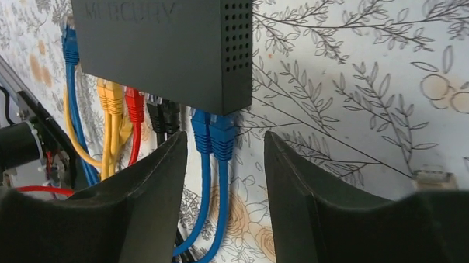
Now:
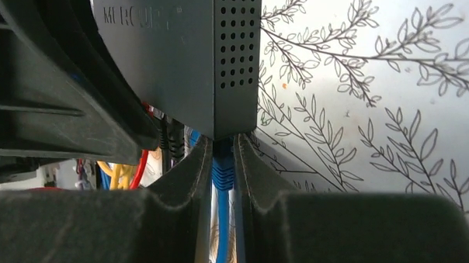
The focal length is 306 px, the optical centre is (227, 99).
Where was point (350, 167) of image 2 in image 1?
[328, 112]
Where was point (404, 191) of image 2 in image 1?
[369, 122]
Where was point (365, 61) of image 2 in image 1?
[335, 30]
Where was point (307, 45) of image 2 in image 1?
[288, 21]
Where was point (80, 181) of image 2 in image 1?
[48, 181]
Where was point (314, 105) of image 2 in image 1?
[297, 69]
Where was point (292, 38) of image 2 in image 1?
[275, 16]
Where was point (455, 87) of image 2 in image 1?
[399, 42]
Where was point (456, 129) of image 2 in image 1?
[402, 72]
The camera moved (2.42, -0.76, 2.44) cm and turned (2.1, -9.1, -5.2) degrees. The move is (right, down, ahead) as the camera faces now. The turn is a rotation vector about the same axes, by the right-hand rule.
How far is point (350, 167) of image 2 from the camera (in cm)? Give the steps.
In image 1: (328, 112)
Lens distortion: small
Corrected for the turn = (328, 112) rotated by (-2.1, 9.1, 5.2) degrees = (383, 137)
Parallax in x = 383 - 350 = 33 px
Pixels from centre = 383 - 227 = 156 px
Depth = (focal length * move right - pixels from centre * move ahead) / parallax = (306 * 2.42 - 156 * 2.44) / 33 = (740.52 - 380.64) / 33 = 359.88 / 33 = 10.9 cm
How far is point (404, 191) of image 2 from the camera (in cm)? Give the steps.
In image 1: (369, 122)
Lens distortion: small
Corrected for the turn = (369, 122) rotated by (-2.1, 9.1, 5.2) degrees = (431, 152)
Parallax in y = 152 - 191 = -39 px
Pixels from centre = 152 - 99 = 53 px
Depth = (focal length * move down - pixels from centre * move ahead) / parallax = (306 * (-0.76) - 53 * 2.44) / (-39) = (-232.56 - 129.32) / (-39) = -361.88 / (-39) = 9.3 cm
